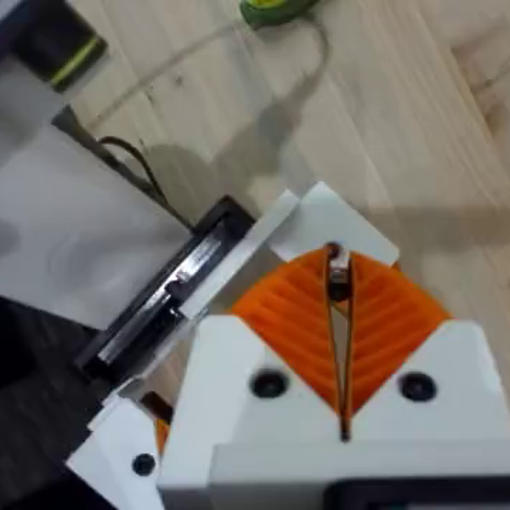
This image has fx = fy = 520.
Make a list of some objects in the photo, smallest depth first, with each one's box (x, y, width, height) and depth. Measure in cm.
- dark round object: [398, 373, 40, 29], 9.5 cm
- dark round object: [251, 370, 37, 30], 9.7 cm
- dark round object: [132, 453, 24, 23], 23.7 cm

